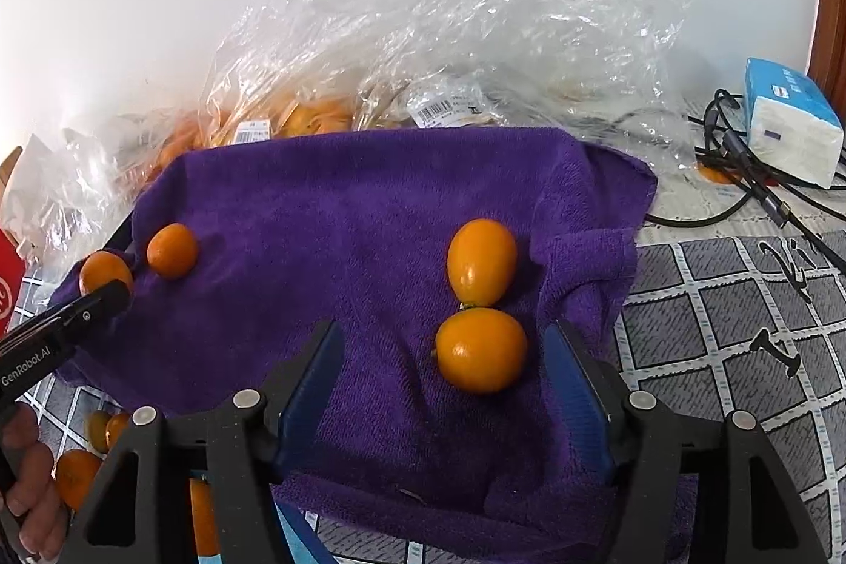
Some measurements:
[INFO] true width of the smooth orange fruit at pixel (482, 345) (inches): 1.3
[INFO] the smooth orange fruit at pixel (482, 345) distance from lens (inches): 5.0
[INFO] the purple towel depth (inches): 8.9
